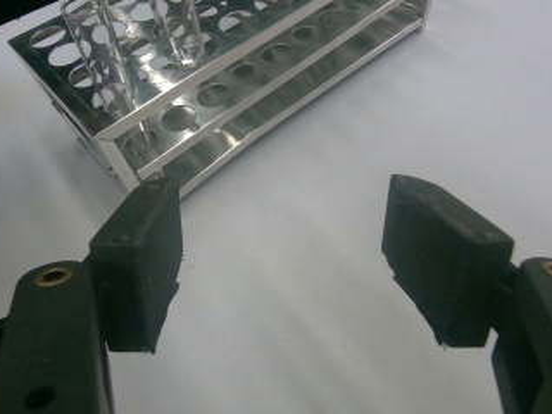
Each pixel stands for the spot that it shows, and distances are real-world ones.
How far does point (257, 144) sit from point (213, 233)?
0.218 ft

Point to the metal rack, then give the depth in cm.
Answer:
[237,85], 19.7 cm

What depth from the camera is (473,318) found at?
78 millimetres

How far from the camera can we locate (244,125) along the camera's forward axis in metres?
0.215

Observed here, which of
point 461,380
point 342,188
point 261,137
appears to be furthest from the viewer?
point 261,137

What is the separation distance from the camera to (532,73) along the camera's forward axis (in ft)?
0.813

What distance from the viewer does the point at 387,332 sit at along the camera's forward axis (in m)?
0.165

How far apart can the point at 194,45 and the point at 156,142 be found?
0.048 metres

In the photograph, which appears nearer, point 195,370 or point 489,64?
point 195,370

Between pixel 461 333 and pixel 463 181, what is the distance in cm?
14.6

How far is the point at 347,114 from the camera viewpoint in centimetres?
24.0

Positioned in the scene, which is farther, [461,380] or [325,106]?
[325,106]

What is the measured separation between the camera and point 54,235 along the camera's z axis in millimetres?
205

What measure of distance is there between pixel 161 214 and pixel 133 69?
0.343ft

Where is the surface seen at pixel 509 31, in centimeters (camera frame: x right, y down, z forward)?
(16.5, -12.4, 27.3)

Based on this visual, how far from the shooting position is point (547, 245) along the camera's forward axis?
182 millimetres

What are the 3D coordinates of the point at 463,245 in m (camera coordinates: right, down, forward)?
(0.036, 0.008, 0.074)

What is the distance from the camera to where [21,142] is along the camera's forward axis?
0.249 m
